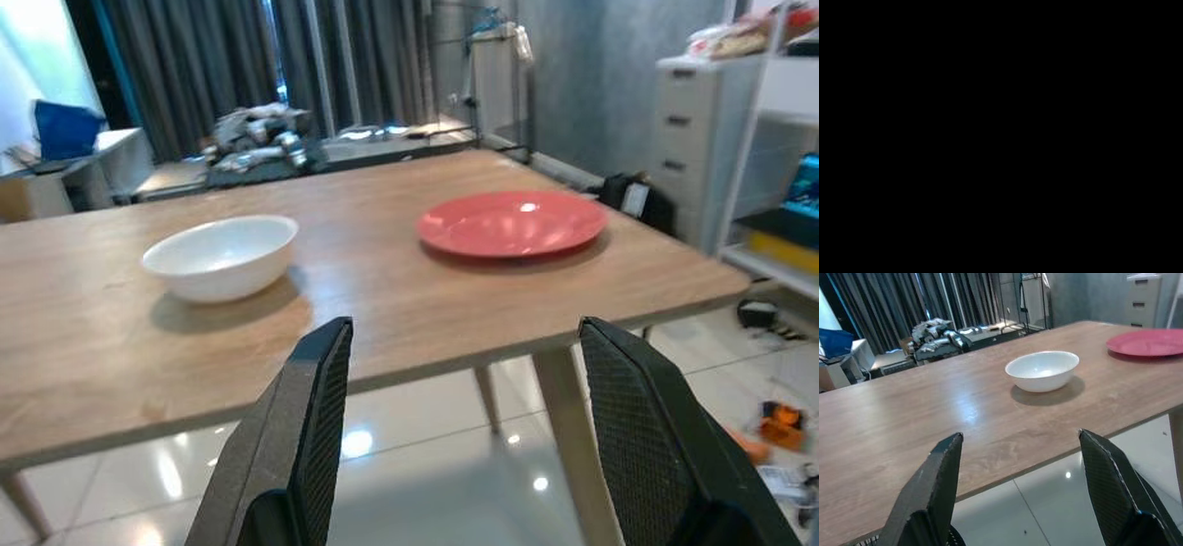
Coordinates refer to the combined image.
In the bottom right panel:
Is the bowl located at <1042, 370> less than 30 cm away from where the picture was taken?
No.
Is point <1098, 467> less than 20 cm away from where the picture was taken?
Yes.
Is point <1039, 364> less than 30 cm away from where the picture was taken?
No.
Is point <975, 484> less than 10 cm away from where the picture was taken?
No.
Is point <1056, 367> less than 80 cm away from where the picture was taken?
Yes.
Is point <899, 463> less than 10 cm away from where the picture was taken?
No.
